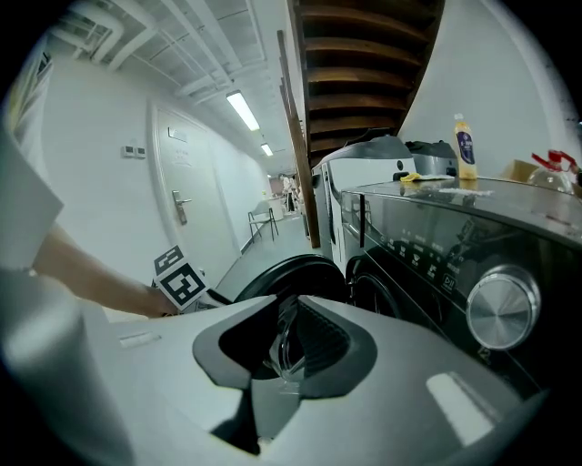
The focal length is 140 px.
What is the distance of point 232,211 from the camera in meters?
2.25

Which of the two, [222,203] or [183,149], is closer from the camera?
[183,149]

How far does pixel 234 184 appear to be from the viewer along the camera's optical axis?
2.46 m

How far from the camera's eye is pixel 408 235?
0.15m

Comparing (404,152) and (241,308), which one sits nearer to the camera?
(241,308)

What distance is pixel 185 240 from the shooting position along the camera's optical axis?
1165mm

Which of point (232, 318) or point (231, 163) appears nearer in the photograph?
point (232, 318)

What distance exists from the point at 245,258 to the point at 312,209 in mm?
1288

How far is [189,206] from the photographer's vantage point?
1.29 m

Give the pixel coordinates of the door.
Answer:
(292, 274)

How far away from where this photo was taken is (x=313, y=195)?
5.499 ft

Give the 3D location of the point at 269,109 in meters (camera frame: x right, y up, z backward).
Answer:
(-0.393, 2.292, -2.094)

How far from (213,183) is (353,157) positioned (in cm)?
189.7

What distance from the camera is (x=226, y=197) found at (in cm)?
213.4

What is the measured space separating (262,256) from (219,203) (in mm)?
1032

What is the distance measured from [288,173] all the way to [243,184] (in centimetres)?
209.0

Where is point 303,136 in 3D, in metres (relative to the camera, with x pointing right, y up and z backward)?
(0.157, 1.146, -1.488)

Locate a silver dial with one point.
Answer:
[502,308]

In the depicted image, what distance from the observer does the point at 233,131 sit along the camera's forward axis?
100.73 inches
